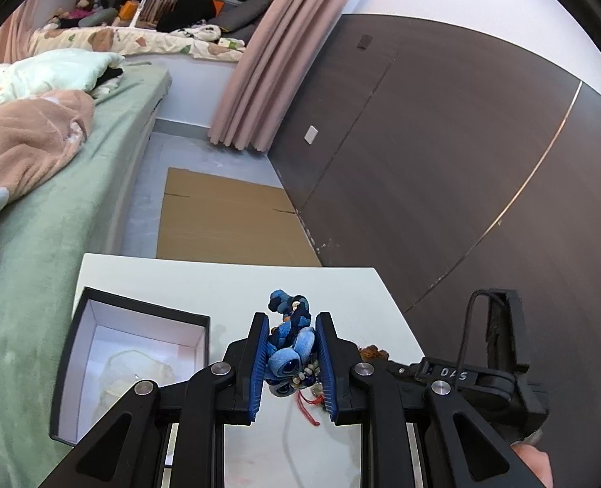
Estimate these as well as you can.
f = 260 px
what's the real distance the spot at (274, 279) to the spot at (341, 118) 1048 mm
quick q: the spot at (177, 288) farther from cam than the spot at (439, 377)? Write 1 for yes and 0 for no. 1
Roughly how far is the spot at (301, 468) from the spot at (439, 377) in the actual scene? 145 mm
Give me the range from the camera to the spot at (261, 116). 1475 mm
